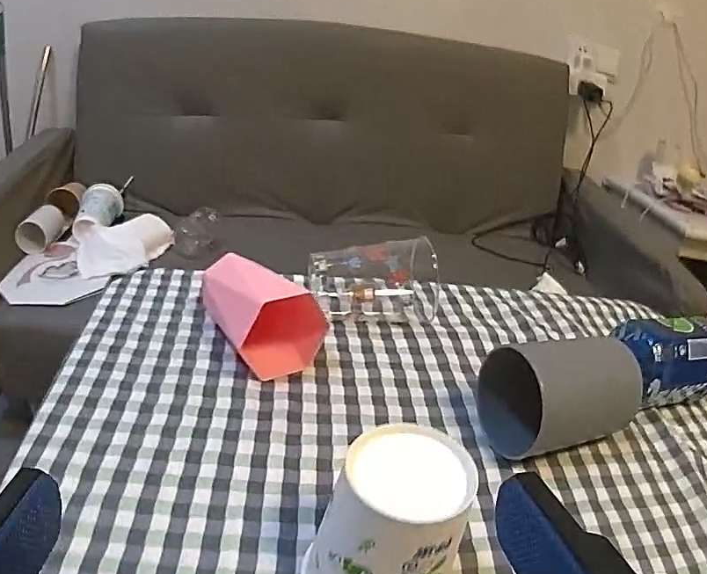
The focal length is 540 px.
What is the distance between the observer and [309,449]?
0.313m

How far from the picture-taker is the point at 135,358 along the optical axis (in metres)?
0.365

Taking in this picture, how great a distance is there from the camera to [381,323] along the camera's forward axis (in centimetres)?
45.6

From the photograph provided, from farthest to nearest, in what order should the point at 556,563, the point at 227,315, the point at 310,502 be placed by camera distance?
the point at 227,315 → the point at 310,502 → the point at 556,563

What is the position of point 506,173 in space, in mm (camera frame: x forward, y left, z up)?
(1243, -368, 271)

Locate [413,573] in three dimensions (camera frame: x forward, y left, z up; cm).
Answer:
(18.9, -2.6, -11.0)

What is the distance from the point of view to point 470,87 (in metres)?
1.180

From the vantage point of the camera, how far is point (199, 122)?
1.130 meters

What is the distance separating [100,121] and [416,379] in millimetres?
1038

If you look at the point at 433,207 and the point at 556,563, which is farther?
the point at 433,207

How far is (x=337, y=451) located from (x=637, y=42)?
4.813 feet

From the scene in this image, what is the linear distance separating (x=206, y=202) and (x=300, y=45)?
41.6cm

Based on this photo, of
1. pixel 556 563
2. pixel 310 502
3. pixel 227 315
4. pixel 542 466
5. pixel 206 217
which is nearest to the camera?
pixel 556 563

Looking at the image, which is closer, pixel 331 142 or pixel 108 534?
pixel 108 534

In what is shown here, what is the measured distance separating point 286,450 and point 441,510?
14.6 cm

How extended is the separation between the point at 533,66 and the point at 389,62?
0.356 m

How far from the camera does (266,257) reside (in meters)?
1.017

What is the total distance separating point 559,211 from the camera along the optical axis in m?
1.279

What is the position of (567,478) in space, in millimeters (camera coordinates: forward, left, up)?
(314, -141, -119)

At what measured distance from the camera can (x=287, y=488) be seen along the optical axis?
0.283m

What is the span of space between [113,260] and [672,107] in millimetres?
1527

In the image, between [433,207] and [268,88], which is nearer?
[268,88]

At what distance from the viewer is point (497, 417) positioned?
0.349m
